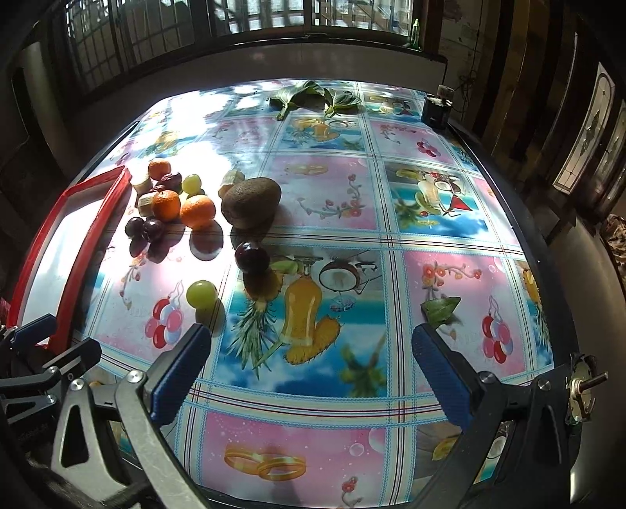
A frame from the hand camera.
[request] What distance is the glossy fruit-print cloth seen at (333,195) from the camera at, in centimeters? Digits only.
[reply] 25.4
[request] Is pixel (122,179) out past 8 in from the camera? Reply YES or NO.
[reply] YES
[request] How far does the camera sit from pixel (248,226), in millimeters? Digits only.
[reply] 211
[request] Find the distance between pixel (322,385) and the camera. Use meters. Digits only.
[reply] 0.146
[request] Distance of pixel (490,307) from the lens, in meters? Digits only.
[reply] 0.172
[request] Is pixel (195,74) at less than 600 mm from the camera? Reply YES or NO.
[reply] NO
